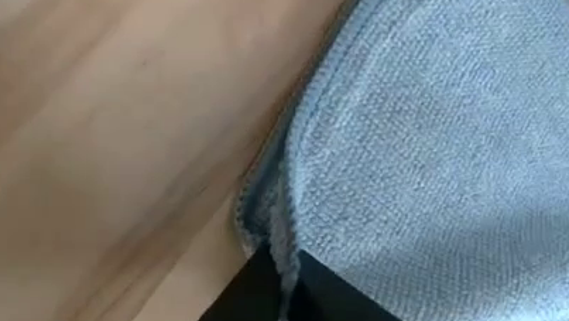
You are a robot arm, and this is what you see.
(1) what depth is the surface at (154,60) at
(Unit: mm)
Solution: The camera is 101 mm from the surface at (154,60).
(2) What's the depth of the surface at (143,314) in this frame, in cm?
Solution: 9.7 cm or so.
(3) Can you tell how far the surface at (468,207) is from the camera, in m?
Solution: I'd say 0.154 m.
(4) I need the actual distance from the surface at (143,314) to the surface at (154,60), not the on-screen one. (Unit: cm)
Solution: Close to 5.7 cm.
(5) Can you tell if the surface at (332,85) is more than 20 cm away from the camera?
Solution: no
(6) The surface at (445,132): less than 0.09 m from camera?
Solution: no
